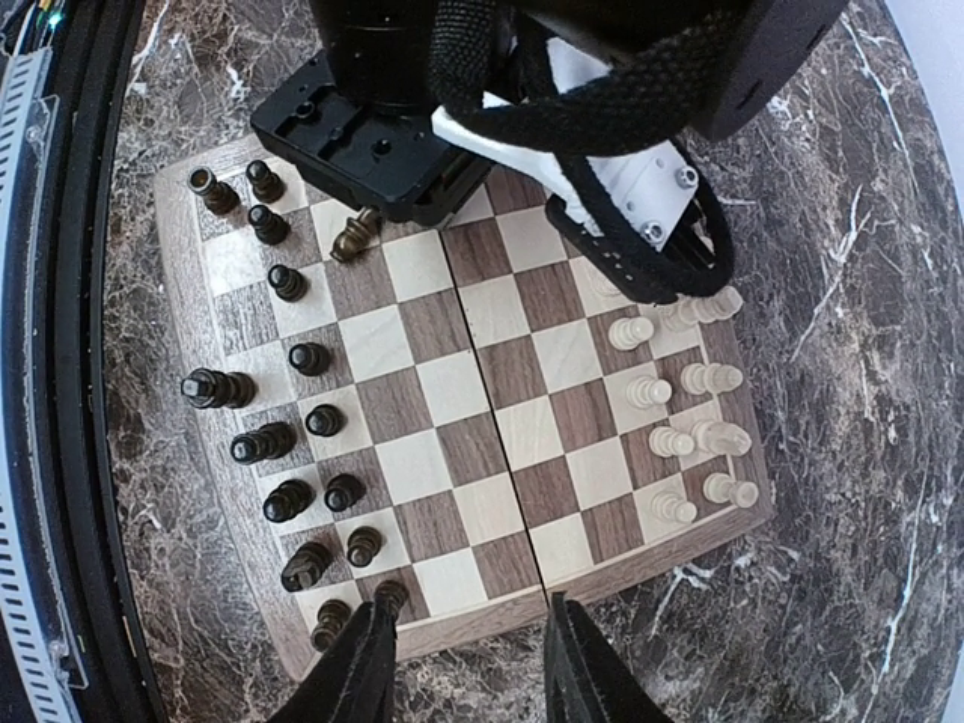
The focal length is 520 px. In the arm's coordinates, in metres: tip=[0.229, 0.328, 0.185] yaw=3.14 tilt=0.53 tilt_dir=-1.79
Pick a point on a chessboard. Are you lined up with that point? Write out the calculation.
Chessboard: at (497, 436)
Where the gripper would land: (433, 493)
Offset right in the image ≈ 0.031 m
Offset up in the image ≈ 0.027 m
Image right, in the arm's axes = (cos(yaw), sin(yaw)) = (cos(3.14), sin(3.14)) = (-1.000, 0.002)
Image up, in the arm's axes = (-sin(yaw), cos(yaw)) = (-0.002, -1.000)
Move = offset right × image right + offset up × image up = 0.031 × (-1.000, 0.002) + 0.027 × (-0.002, -1.000) = (-0.031, -0.027) m
New position = tip + move = (0.229, 0.328) + (-0.031, -0.027) = (0.198, 0.301) m
Distance to move = √((-0.031)² + (-0.027)²) = 0.041 m
Lined up (within 0.02 m)? 0.041 ≥ 0.02, so no
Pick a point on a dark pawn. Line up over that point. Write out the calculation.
Dark pawn: at (219, 196)
Where the gripper would land: (433, 493)
Offset right in the image ≈ -0.107 m
Offset up in the image ≈ 0.143 m
Image right, in the arm's axes = (cos(yaw), sin(yaw)) = (cos(3.14), sin(3.14)) = (-1.000, 0.002)
Image up, in the arm's axes = (-sin(yaw), cos(yaw)) = (-0.002, -1.000)
Move = offset right × image right + offset up × image up = -0.107 × (-1.000, 0.002) + 0.143 × (-0.002, -1.000) = (0.107, -0.143) m
New position = tip + move = (0.229, 0.328) + (0.107, -0.143) = (0.336, 0.185) m
Distance to move = √(0.107² + (-0.143)²) = 0.179 m
Already lined up (within 0.02 m)? 0.179 ≥ 0.02, so no
